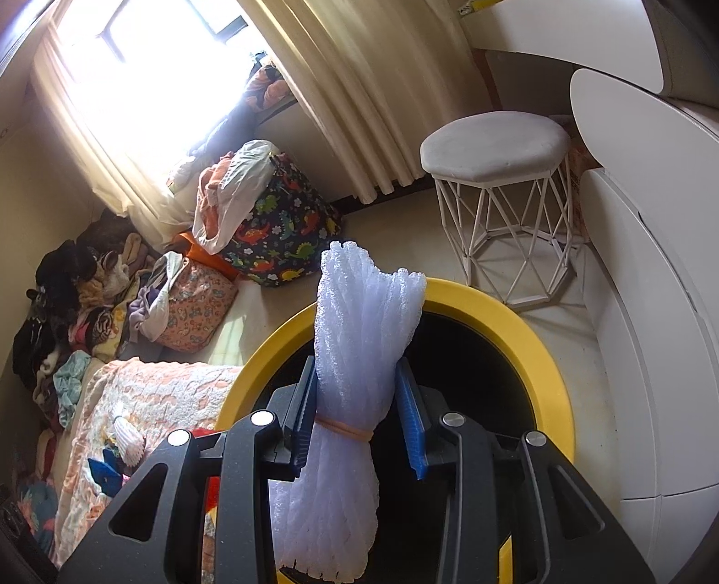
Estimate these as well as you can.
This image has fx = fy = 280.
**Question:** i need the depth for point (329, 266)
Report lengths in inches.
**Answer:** Estimated at 5 inches.

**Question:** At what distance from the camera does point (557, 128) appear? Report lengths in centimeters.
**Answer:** Close to 41 centimeters.

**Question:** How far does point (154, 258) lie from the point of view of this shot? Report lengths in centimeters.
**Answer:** Close to 151 centimeters.

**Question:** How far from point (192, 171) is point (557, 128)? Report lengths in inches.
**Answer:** roughly 67 inches

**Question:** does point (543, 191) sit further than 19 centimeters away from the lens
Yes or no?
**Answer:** yes

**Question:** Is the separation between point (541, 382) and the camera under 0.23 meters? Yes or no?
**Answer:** yes

